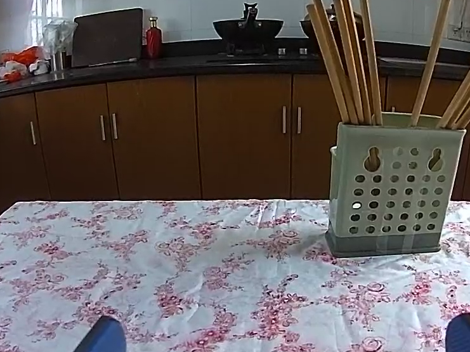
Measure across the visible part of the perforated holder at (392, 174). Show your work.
Actual size ≈ 15.3 cm
Opposite edges: (392, 253), (399, 113)
Apparent size = √((399 - 392)² + (253 - 113)²) = 140 px
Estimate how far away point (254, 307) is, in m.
0.33
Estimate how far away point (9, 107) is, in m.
1.41
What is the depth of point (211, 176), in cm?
159.2
